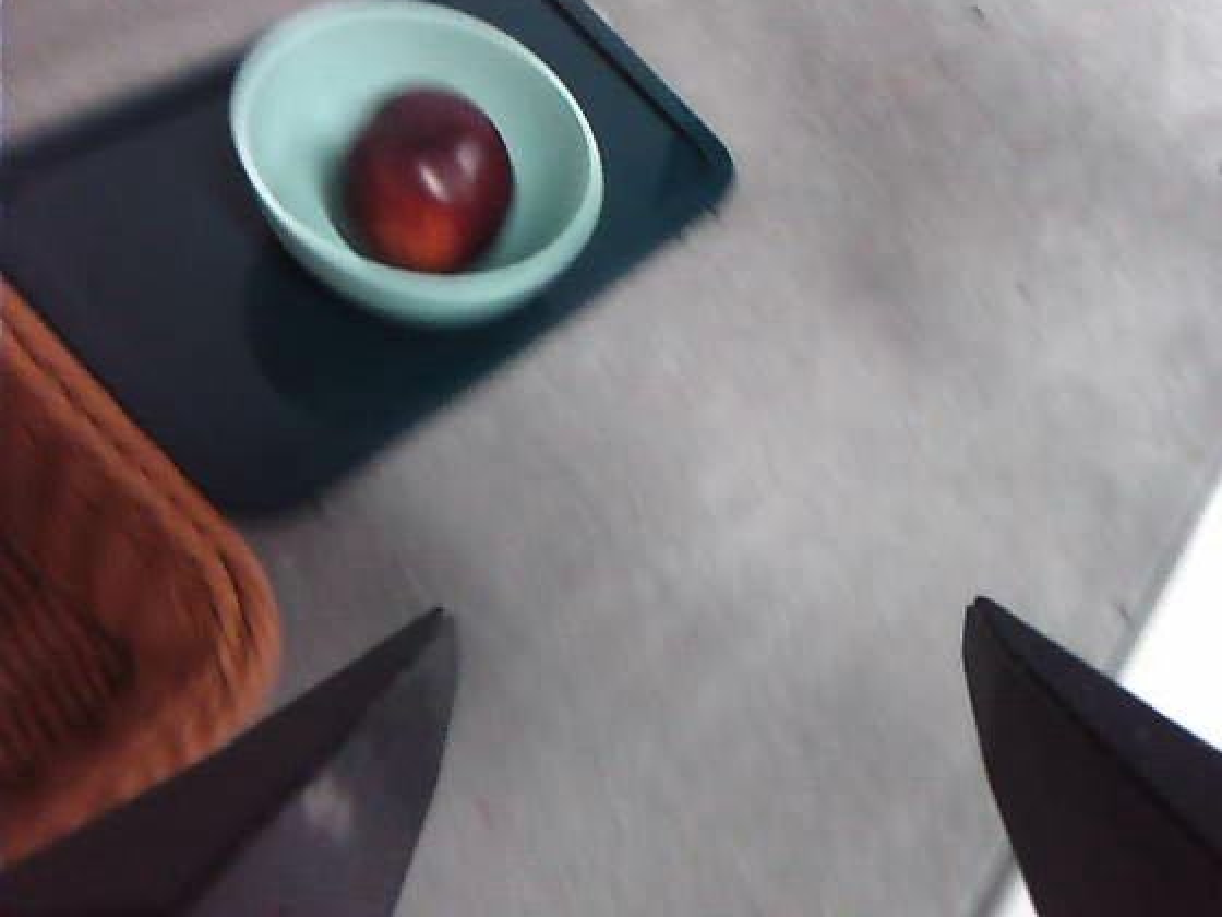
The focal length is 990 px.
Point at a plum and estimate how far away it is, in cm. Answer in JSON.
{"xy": [430, 175], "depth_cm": 34.6}
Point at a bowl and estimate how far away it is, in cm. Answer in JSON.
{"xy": [548, 112], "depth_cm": 38.6}
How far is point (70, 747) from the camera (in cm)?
27.3
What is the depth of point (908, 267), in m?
0.487
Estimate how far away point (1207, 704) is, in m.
0.430
